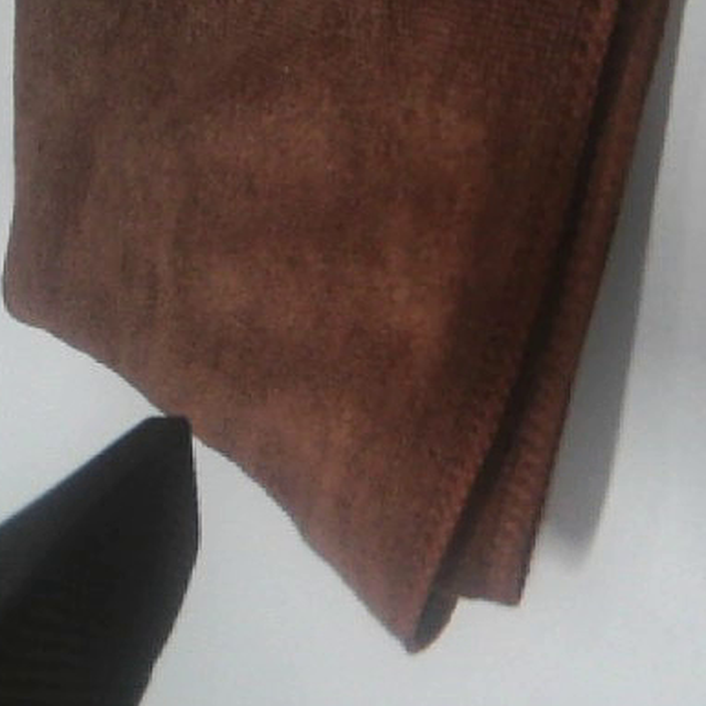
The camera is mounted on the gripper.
Before approaching the rust-brown towel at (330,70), the arm must first move 2.3 cm to the left and 4.3 cm up.
The remaining forward travel before the fingers are even with the rust-brown towel is 5.5 cm.
